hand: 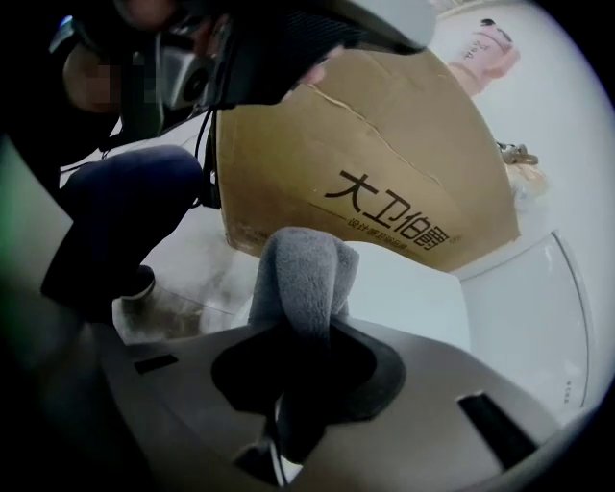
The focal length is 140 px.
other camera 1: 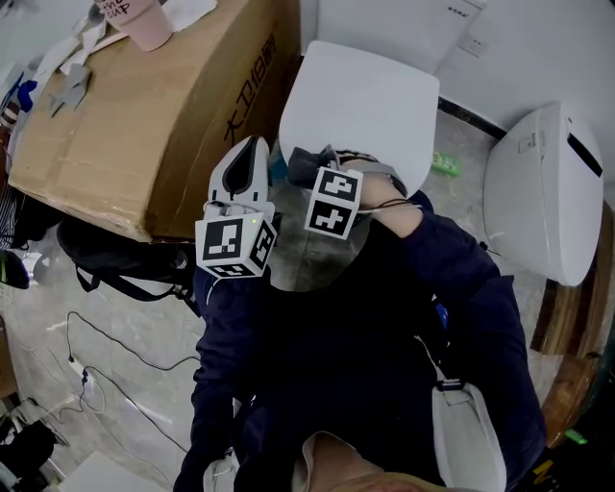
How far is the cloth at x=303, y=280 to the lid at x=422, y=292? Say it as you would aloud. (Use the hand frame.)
twenty-three centimetres
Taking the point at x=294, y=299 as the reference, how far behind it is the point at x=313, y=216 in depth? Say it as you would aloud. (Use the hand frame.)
twenty-two centimetres
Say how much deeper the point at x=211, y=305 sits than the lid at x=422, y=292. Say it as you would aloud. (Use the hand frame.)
twenty centimetres
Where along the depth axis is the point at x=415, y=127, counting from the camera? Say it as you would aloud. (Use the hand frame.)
fourteen centimetres
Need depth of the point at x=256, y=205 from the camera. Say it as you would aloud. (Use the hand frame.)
thirty-one centimetres
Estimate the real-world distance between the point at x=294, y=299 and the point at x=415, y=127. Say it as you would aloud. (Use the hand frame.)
twenty-five centimetres
